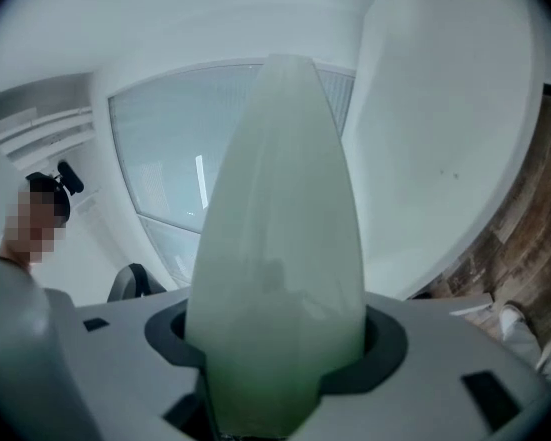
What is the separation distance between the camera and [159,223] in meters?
1.167

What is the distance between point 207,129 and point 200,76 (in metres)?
0.275

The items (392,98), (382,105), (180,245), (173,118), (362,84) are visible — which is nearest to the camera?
(392,98)

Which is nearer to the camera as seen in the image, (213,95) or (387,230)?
(387,230)

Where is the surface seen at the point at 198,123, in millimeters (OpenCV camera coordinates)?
(-400, -496, 633)

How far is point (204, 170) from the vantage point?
0.786 m

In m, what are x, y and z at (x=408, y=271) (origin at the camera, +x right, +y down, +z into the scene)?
(0.179, 0.073, 0.162)

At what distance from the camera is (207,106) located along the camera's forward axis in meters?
0.579

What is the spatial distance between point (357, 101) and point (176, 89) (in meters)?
0.867

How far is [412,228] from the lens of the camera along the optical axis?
162 millimetres

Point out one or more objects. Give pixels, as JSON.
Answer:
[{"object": "folder", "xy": [278, 252]}]

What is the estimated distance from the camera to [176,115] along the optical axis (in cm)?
61.5

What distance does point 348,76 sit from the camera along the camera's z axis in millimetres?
417

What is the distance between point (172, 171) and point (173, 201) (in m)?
0.246

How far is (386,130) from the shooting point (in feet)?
0.746

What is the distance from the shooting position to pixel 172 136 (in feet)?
2.260

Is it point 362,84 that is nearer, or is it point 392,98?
point 392,98

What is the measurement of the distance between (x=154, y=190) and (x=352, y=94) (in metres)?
1.374
